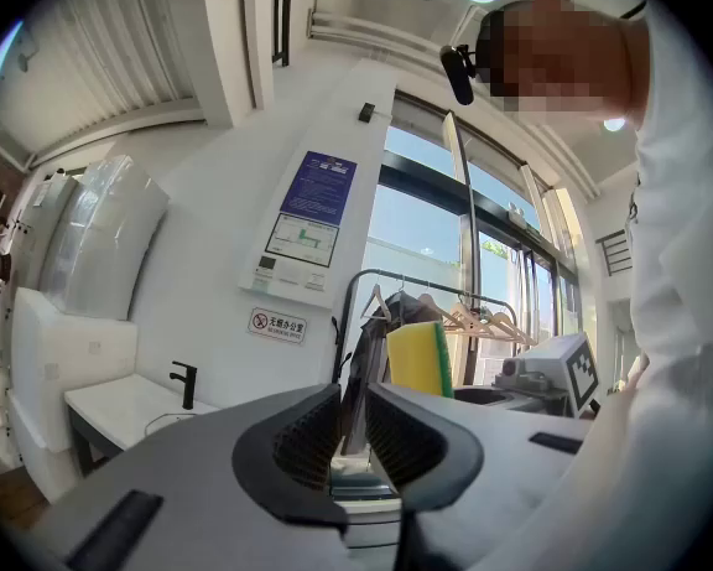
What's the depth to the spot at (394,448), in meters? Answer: 0.073 meters.
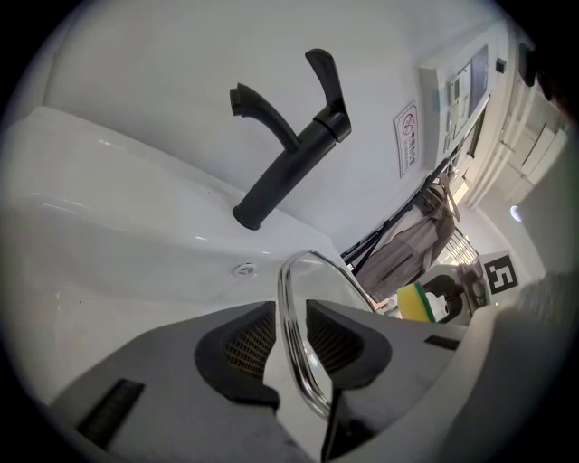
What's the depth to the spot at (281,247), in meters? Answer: 0.215 meters.
